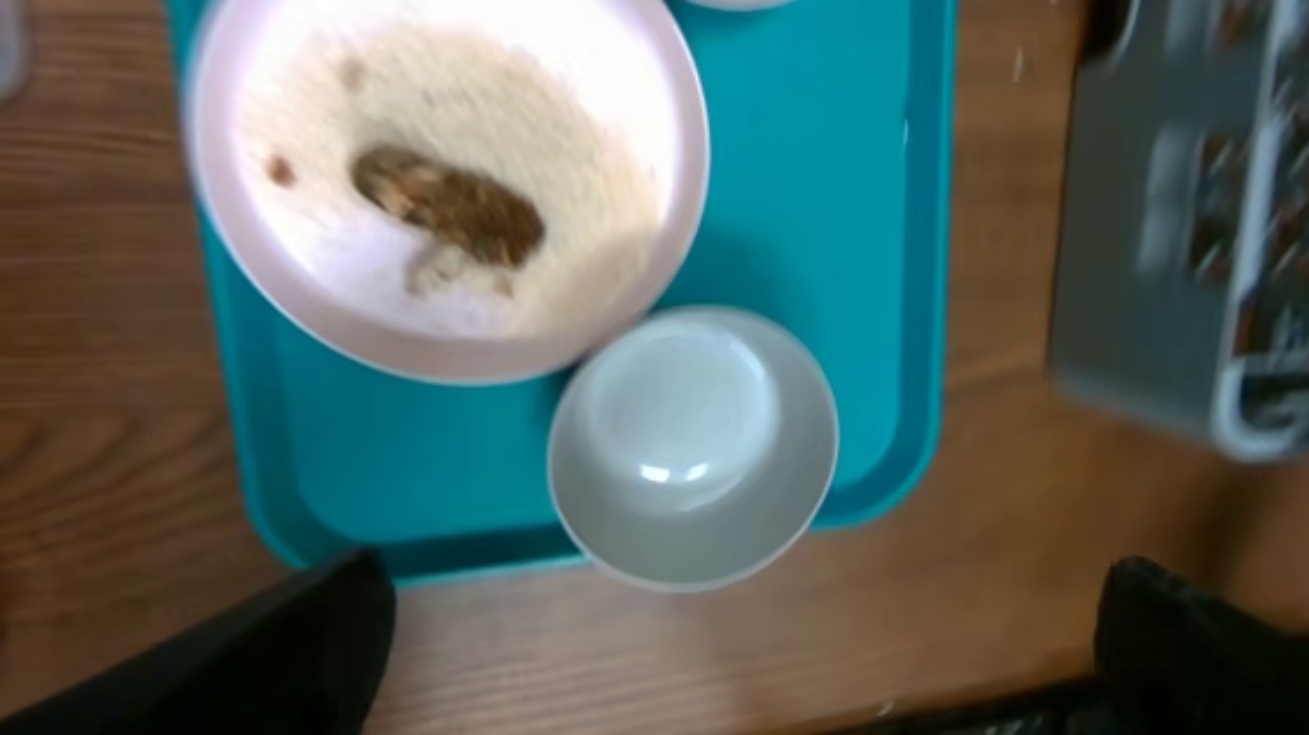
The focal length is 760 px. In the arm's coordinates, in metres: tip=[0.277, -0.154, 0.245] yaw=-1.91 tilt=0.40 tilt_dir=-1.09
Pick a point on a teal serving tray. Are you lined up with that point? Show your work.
Teal serving tray: pixel (390, 465)
Going straight down, the gripper lands at: (592, 306)
Gap right in the image: about -0.085 m
Gap up in the image: about -0.067 m
Image right, in the arm's axes = (cos(yaw), sin(yaw)) = (cos(-1.91), sin(-1.91)) = (-0.333, -0.943)
Image up, in the arm's axes = (-sin(yaw), cos(yaw)) = (0.943, -0.333)
Move = gap right * image right + gap up * image up = -0.085 * (-0.333, -0.943) + (-0.067) * (0.943, -0.333) = (-0.035, 0.102) m
Goal = tip + move = (0.277, -0.154) + (-0.035, 0.102) = (0.242, -0.052) m
Length of the move = sqrt((-0.035)^2 + 0.102^2) = 0.108 m
Lined up (within 0.02 m)? 0.108 >= 0.02, so no
